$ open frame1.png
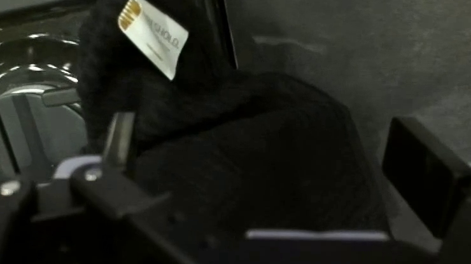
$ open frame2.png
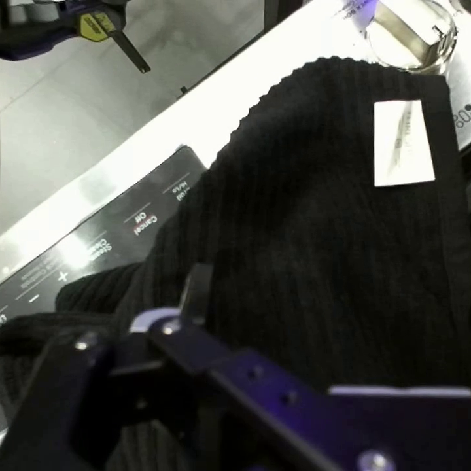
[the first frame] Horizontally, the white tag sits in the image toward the left.
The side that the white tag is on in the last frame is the right.
